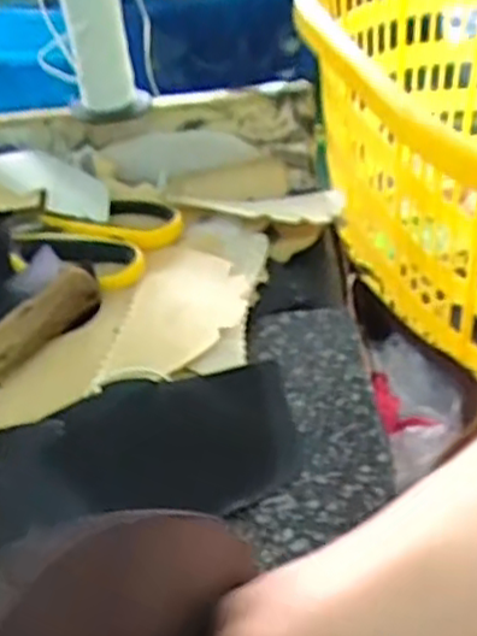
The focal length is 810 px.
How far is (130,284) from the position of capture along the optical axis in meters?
0.510

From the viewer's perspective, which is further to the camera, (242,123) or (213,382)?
(242,123)

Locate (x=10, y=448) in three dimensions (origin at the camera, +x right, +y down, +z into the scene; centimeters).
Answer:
(-12.0, 6.9, 42.5)

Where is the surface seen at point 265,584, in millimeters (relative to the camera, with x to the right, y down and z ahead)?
(8, 76, 226)

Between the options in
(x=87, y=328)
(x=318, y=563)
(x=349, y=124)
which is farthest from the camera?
(x=349, y=124)

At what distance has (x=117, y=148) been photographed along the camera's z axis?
62.4 centimetres

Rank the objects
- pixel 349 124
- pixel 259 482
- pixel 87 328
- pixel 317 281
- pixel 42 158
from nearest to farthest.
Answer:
1. pixel 259 482
2. pixel 87 328
3. pixel 317 281
4. pixel 42 158
5. pixel 349 124

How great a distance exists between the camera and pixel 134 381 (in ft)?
1.408

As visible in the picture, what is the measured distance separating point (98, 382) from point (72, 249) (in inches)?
5.20

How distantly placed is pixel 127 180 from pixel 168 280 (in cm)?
14.3

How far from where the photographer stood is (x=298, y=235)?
0.589 m

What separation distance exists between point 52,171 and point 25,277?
0.360 feet

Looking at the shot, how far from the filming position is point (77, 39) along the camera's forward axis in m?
0.586

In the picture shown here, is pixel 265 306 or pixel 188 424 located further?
pixel 265 306

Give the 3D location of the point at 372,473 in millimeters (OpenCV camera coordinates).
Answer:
(69, 80, 409)

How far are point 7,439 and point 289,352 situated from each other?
17.1 centimetres

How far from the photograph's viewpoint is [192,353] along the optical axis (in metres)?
0.456

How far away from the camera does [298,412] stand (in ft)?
1.474

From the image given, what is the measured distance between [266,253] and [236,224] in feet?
0.098

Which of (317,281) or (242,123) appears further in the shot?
(242,123)

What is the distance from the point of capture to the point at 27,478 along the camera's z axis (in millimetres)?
404

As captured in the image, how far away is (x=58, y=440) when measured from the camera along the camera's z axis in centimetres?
40.4

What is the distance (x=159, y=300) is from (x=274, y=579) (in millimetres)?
285
